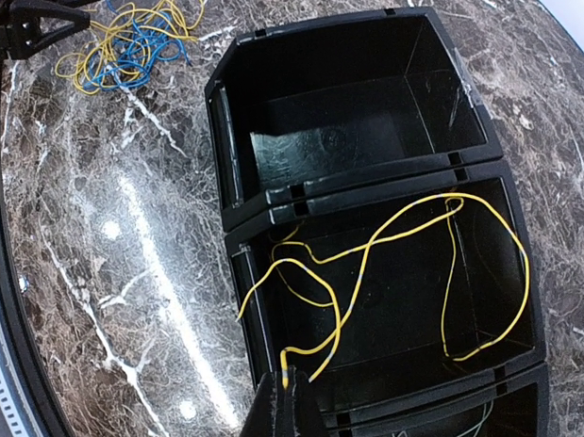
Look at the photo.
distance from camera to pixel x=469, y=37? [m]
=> About 0.257 metres.
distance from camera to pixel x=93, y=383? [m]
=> About 0.234 metres.
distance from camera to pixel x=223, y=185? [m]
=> About 0.219 metres.
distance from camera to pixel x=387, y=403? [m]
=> About 0.141 metres.
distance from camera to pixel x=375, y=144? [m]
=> About 0.245 metres.
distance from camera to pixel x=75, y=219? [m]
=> About 0.264 metres.
